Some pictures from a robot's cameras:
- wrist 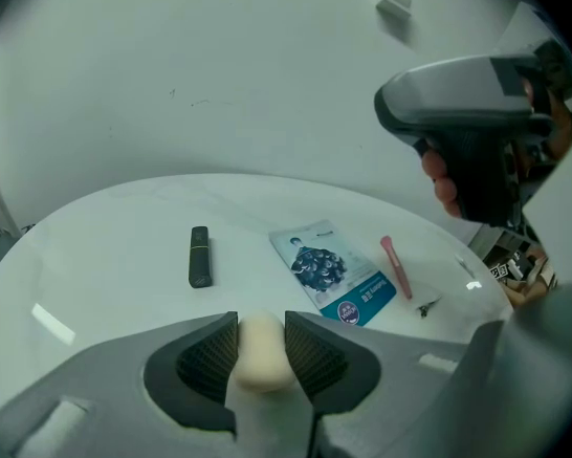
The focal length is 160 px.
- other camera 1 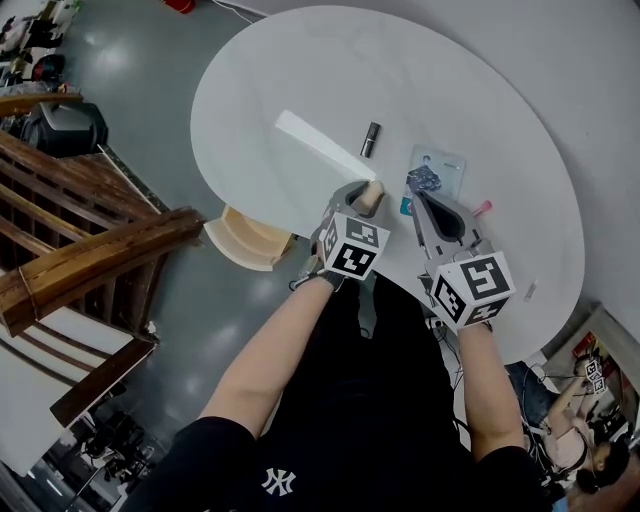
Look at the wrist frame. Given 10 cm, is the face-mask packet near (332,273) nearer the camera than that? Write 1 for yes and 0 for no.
0
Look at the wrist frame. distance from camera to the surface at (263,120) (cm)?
34.7
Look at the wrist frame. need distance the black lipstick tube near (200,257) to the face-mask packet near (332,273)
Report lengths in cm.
16.3
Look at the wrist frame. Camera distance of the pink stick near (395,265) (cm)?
23.6
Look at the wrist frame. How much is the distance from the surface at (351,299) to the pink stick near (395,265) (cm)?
12.3
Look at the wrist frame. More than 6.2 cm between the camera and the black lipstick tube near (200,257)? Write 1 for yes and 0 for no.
1
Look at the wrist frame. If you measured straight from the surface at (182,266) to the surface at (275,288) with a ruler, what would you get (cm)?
11.1
